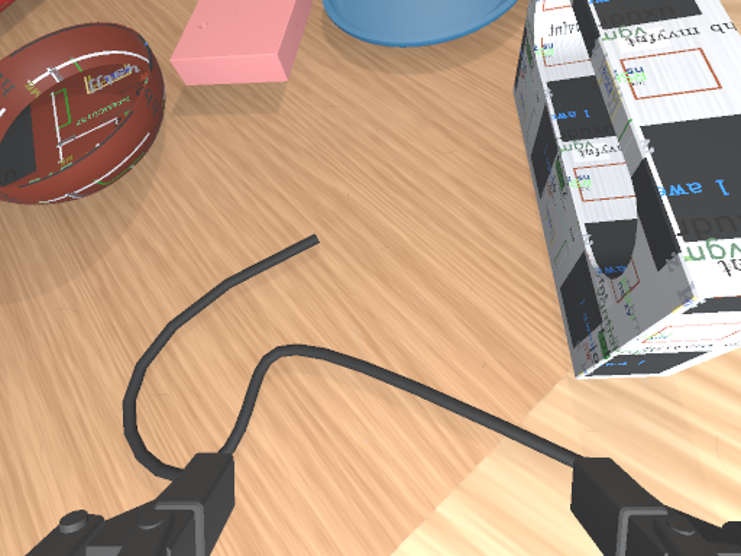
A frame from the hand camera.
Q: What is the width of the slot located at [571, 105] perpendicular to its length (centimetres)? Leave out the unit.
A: 3.5
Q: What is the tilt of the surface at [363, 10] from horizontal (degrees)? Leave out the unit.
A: 0
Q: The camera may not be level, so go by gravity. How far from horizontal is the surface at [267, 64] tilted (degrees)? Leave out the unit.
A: 90
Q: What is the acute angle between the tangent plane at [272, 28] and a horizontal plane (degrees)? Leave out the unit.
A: 0
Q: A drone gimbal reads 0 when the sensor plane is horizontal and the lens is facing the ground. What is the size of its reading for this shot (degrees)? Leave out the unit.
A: 27
